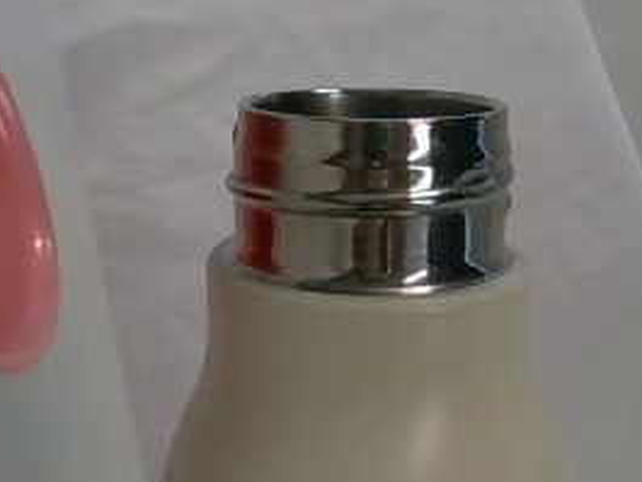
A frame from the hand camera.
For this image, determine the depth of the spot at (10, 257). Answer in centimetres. Maybe 16.8 centimetres.
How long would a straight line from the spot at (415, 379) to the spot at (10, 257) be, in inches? approx 3.2 inches
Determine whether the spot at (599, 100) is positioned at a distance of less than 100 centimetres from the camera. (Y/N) Y
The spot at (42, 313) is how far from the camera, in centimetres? It's roughly 16.1 centimetres from the lens.
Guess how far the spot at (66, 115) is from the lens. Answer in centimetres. The spot at (66, 115) sits about 53.0 centimetres away.
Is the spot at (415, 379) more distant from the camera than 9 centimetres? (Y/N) Y
